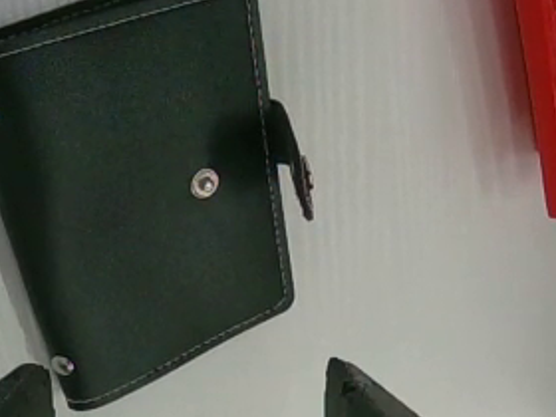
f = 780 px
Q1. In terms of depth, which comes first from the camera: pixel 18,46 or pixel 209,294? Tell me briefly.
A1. Pixel 18,46, it seems.

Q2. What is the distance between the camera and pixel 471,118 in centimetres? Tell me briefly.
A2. Its depth is about 30.0 centimeters.

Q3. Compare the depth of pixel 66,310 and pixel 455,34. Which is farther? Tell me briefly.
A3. Pixel 455,34 is further away.

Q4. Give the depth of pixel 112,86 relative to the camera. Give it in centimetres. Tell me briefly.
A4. 19.6 centimeters, roughly.

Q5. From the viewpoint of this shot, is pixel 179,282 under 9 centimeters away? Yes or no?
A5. No.

